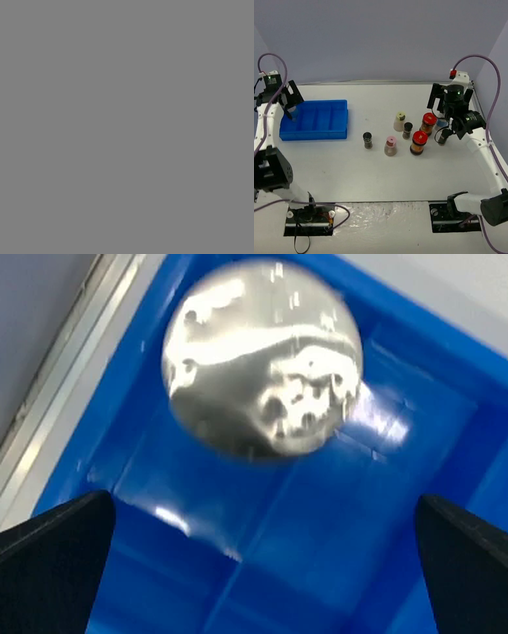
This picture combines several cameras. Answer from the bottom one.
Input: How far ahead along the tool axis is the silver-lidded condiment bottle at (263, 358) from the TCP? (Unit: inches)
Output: 1.0 inches
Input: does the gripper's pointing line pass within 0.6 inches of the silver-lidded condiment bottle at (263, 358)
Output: No
